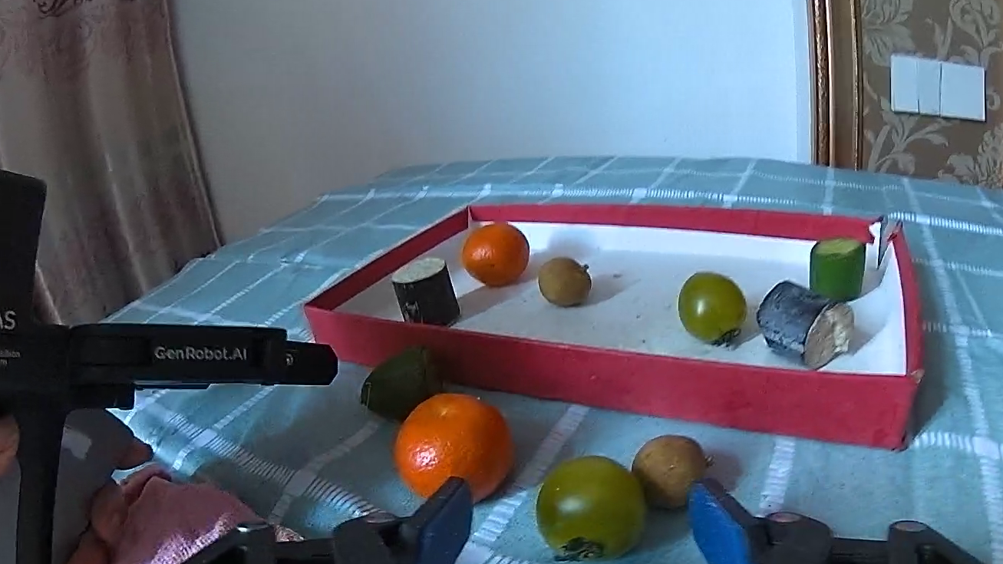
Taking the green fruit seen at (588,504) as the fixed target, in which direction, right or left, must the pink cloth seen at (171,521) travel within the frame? right
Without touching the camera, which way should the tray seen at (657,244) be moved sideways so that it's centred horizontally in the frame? left
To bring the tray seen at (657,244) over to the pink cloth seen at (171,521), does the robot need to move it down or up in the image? down
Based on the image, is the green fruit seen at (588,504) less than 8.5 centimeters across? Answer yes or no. yes
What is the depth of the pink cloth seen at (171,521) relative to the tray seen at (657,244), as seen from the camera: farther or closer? closer
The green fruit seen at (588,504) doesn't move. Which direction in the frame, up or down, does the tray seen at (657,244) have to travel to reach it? down
